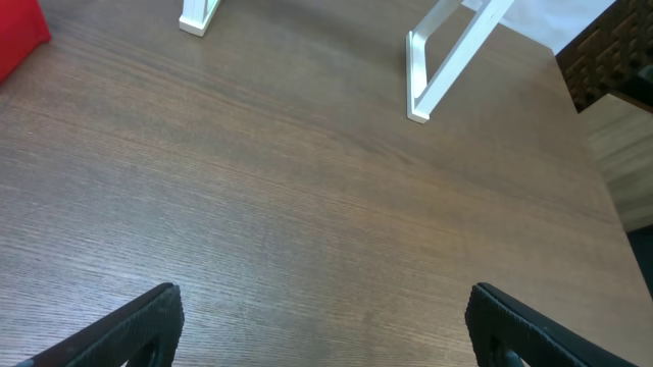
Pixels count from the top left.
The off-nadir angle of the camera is 35 deg.
